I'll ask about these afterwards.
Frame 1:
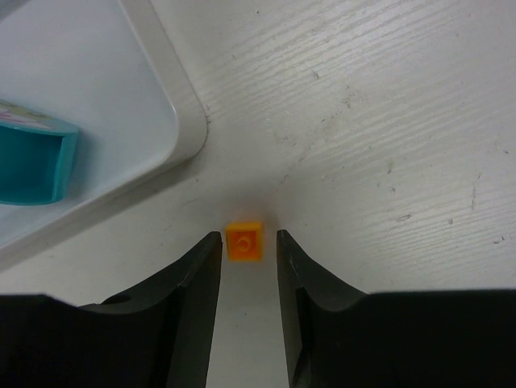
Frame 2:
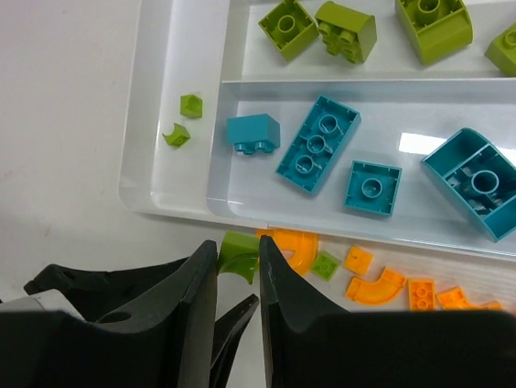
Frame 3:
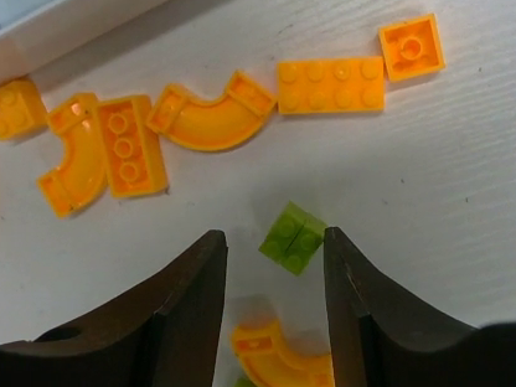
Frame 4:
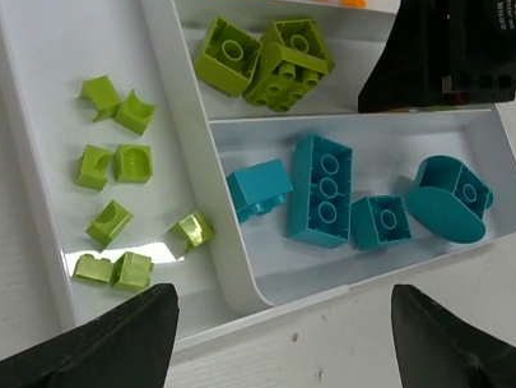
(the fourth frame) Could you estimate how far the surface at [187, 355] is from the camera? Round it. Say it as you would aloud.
twenty-five centimetres
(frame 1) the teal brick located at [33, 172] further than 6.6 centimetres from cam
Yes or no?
yes
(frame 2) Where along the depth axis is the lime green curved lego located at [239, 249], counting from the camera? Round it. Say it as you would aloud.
fifteen centimetres
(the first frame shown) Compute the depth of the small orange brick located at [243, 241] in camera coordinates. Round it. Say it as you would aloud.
fifteen centimetres
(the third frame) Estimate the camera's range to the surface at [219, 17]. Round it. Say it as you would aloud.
sixteen centimetres
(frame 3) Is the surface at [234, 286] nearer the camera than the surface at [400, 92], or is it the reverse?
the surface at [400, 92]
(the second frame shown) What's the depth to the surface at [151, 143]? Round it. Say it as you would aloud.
thirty-two centimetres
